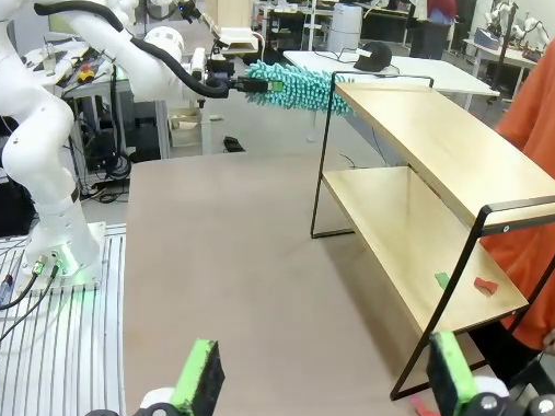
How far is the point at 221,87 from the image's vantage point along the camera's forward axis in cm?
84.8

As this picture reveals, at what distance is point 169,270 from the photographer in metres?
0.74

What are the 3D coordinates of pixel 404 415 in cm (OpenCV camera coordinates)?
(18.9, 31.2, 51.4)

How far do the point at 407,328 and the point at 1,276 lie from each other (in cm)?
99.1

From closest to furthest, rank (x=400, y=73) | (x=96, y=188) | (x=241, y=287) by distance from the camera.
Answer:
1. (x=241, y=287)
2. (x=400, y=73)
3. (x=96, y=188)

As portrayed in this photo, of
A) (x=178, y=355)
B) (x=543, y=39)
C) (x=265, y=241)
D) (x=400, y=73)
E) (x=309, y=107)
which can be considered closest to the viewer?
(x=178, y=355)

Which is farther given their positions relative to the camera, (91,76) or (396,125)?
(91,76)

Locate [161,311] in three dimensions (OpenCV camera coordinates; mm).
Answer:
(-206, 180, 659)

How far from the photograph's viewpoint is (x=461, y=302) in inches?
19.37

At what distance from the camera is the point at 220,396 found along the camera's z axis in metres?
0.54

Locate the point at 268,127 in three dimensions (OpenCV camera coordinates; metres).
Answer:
(-0.080, -0.706, 3.413)

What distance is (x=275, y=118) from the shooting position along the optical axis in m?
3.56

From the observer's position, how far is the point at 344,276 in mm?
752

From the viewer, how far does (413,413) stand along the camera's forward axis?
0.52 meters

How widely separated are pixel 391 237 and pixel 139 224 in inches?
21.57

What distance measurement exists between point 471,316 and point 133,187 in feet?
2.71

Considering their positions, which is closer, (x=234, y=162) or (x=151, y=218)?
(x=151, y=218)

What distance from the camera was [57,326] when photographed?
2.512 feet

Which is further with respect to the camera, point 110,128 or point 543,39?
point 543,39

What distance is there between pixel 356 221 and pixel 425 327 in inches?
8.75

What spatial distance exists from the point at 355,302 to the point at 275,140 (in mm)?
2602

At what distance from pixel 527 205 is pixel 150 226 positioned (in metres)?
0.73

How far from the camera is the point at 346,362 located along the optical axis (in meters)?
0.59
